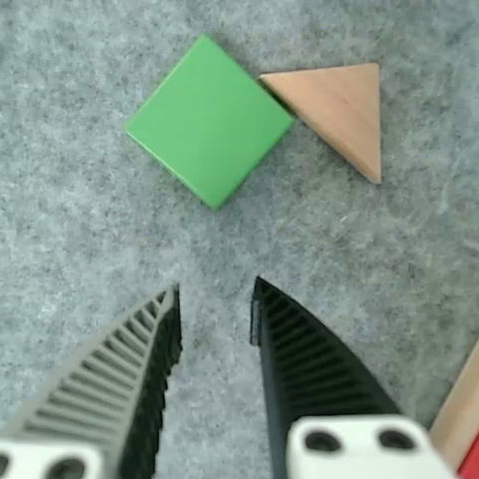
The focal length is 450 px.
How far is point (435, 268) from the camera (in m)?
0.151
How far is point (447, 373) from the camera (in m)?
0.158
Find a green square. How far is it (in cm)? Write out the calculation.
Location: (209, 124)
Opposite edges: (164, 81), (256, 164)
Apparent span = √((256 − 164)² + (164 − 81)²) = 124 px
True span ≈ 3.4 cm
Depth = focal length × true span ÷ apparent span = 450 × 3.4 ÷ 124 = 12.3 cm
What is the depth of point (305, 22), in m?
0.134
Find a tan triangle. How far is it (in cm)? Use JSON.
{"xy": [335, 100], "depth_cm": 13.0}
